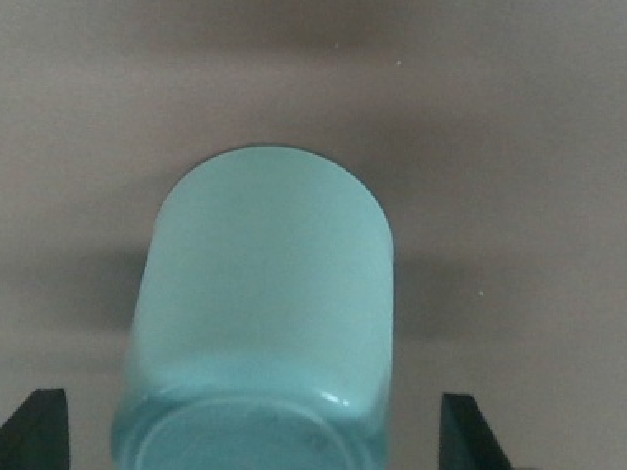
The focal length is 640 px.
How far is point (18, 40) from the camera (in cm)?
17.3
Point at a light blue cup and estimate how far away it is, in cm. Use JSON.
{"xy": [249, 431], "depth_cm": 12.0}
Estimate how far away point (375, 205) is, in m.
0.19
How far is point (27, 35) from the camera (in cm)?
17.2
